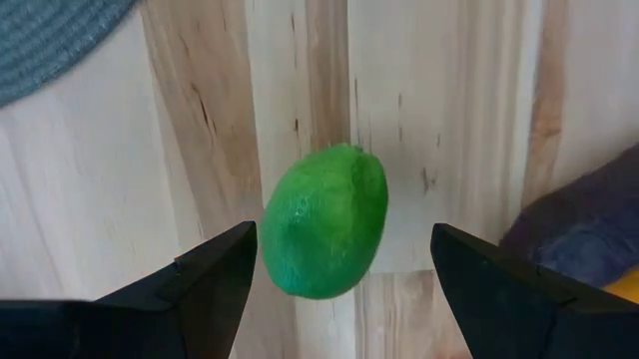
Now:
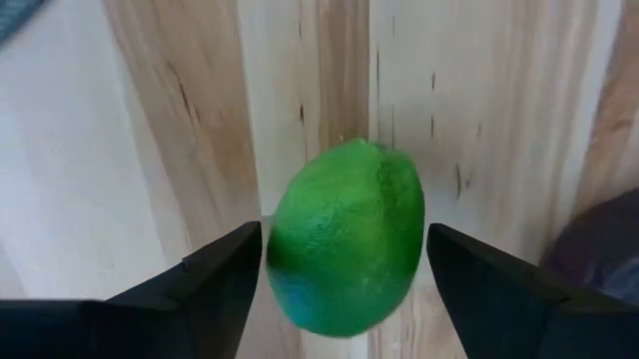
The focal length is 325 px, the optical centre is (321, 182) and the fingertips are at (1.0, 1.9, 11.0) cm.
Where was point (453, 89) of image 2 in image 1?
[417, 106]
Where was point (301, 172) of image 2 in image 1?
[293, 165]
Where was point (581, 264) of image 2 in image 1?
[525, 243]
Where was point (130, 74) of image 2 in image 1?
[162, 94]
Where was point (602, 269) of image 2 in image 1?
[540, 246]
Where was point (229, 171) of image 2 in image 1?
[237, 171]
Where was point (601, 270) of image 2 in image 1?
[539, 247]
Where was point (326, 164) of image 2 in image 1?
[316, 157]
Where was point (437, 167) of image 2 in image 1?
[407, 169]
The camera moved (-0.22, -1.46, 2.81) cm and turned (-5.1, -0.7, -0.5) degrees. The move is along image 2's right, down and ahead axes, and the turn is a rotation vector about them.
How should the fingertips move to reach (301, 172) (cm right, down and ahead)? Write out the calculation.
Match in image 1: (293, 165)
Lens distortion: small
With the camera's turn undone = (293, 165) rotated by (5.1, 0.7, 0.5) degrees = (297, 136)
Disparity in y = 136 - 172 = -36 px
Pixels from centre = 136 - 182 = -46 px
Depth = (focal length · move down - pixels from centre · move ahead) / disparity = (325 · (-1.46) - (-46) · 2.81) / (-36) = (-474.5 - (-129.26)) / (-36) = -345.24 / (-36) = 9.6 cm
Right of the camera = (x - centre x) · depth / focal length = (301 - 321) · 9.6 / 325 = -0.6 cm
Down from the camera = (y - centre y) · depth / focal length = (172 - 182) · 9.6 / 325 = -0.3 cm
From the fingertips = (right, down, depth) - fingertips = (-0.6, -0.3, 9.6) - (1.0, 1.9, 11.0) = (-1.6, -2.2, -1.4) cm
Between the fingers? no
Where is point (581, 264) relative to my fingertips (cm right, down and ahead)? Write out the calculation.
Match in image 1: (525, 243)
Lens distortion: small
With the camera's turn undone = (525, 243) rotated by (5.1, 0.7, 0.5) degrees = (527, 216)
Disparity in x = 527 - 581 = -54 px
Pixels from centre = 527 - 321 = 206 px
Depth = (focal length · move right - pixels from centre · move ahead) / disparity = (325 · (-0.22) - 206 · 2.81) / (-54) = (-71.5 - 578.86) / (-54) = -650.36 / (-54) = 12.0 cm
Right of the camera ≈ 9.8 cm
Down from the camera ≈ 3.1 cm
From the fingertips = (right, down, depth) - fingertips = (9.8, 3.1, 12.0) - (1.0, 1.9, 11.0) = (8.8, 1.2, 1.0) cm
Between the fingers? no
